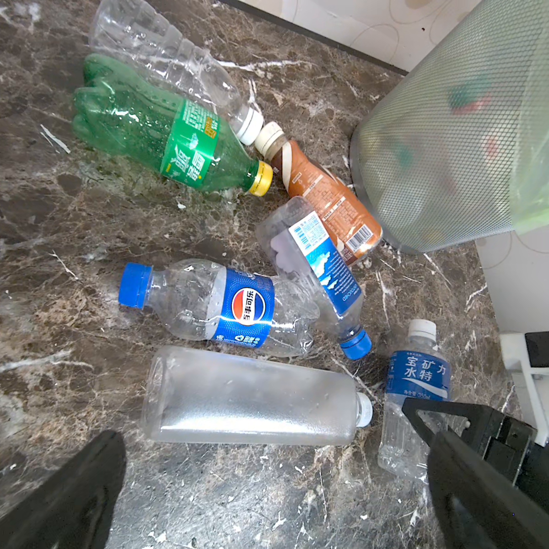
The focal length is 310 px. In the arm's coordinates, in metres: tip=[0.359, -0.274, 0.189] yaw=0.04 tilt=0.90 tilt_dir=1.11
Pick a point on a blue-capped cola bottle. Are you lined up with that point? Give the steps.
Blue-capped cola bottle: pixel (220, 309)
Spot straight below the gripper: (171, 413)
Error right in the picture ≈ 0.030 m
Error up in the picture ≈ 0.065 m
Picture right, in the arm's axes = (cos(yaw), sin(yaw)) = (cos(0.04), sin(0.04)) = (0.999, 0.040)
Picture up, in the arm's axes = (-sin(yaw), cos(yaw)) = (-0.040, 0.999)
Move = error right × picture right + error up × picture up = 0.030 × (0.999, 0.040) + 0.065 × (-0.040, 0.999) = (0.027, 0.066) m
Target = tip + move = (0.359, -0.274) + (0.027, 0.066) = (0.386, -0.208) m
Distance to move = √(0.027² + 0.066²) = 0.071 m
Lined up (within 0.02 m)? 0.071 ≥ 0.02, so no
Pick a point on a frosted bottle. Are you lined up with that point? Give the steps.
Frosted bottle: pixel (253, 399)
Spot straight below the gripper: (171, 413)
Error right in the picture ≈ 0.057 m
Error up in the picture ≈ 0.006 m
Picture right, in the arm's axes = (cos(yaw), sin(yaw)) = (cos(0.04), sin(0.04)) = (0.999, 0.040)
Picture up, in the arm's axes = (-sin(yaw), cos(yaw)) = (-0.040, 0.999)
Move = error right × picture right + error up × picture up = 0.057 × (0.999, 0.040) + 0.006 × (-0.040, 0.999) = (0.057, 0.008) m
Target = tip + move = (0.359, -0.274) + (0.057, 0.008) = (0.416, -0.266) m
Distance to move = √(0.057² + 0.008²) = 0.058 m
Lined up (within 0.02 m)? 0.058 ≥ 0.02, so no
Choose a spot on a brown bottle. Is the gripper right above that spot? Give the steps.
Brown bottle: pixel (325, 199)
Spot straight below the gripper: (171, 413)
Error right in the picture ≈ 0.136 m
Error up in the picture ≈ 0.181 m
Picture right, in the arm's axes = (cos(yaw), sin(yaw)) = (cos(0.04), sin(0.04)) = (0.999, 0.040)
Picture up, in the arm's axes = (-sin(yaw), cos(yaw)) = (-0.040, 0.999)
Move = error right × picture right + error up × picture up = 0.136 × (0.999, 0.040) + 0.181 × (-0.040, 0.999) = (0.129, 0.186) m
Target = tip + move = (0.359, -0.274) + (0.129, 0.186) = (0.488, -0.088) m
Distance to move = √(0.129² + 0.186²) = 0.226 m
Lined up (within 0.02 m)? 0.226 ≥ 0.02, so no
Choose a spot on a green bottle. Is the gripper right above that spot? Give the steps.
Green bottle: pixel (163, 133)
Spot straight below the gripper: (171, 413)
Error right in the picture ≈ -0.025 m
Error up in the picture ≈ 0.185 m
Picture right, in the arm's axes = (cos(yaw), sin(yaw)) = (cos(0.04), sin(0.04)) = (0.999, 0.040)
Picture up, in the arm's axes = (-sin(yaw), cos(yaw)) = (-0.040, 0.999)
Move = error right × picture right + error up × picture up = -0.025 × (0.999, 0.040) + 0.185 × (-0.040, 0.999) = (-0.032, 0.184) m
Target = tip + move = (0.359, -0.274) + (-0.032, 0.184) = (0.327, -0.090) m
Distance to move = √((-0.032)² + 0.184²) = 0.187 m
Lined up (within 0.02 m)? 0.187 ≥ 0.02, so no
